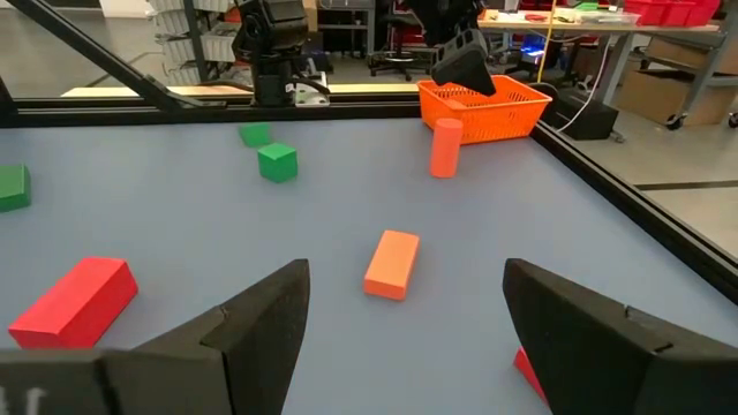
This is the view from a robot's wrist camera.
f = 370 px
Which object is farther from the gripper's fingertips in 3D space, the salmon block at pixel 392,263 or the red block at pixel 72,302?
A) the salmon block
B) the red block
B
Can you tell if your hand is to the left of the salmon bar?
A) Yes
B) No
A
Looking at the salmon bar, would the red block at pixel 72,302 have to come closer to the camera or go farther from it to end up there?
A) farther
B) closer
A
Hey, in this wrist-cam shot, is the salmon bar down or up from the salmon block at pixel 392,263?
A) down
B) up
B
